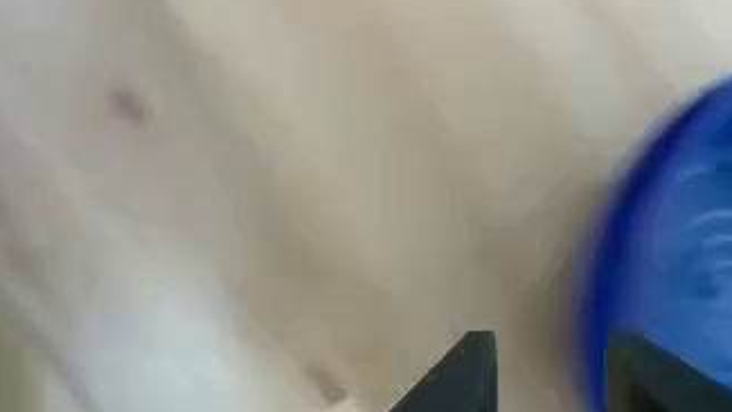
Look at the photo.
The image puts the surface at column 503, row 183 at a depth of nineteen centimetres.
The depth at the surface at column 487, row 309 is nineteen centimetres.
Of the pair the surface at column 255, row 178 and the surface at column 462, row 361, the one farther out is the surface at column 255, row 178.
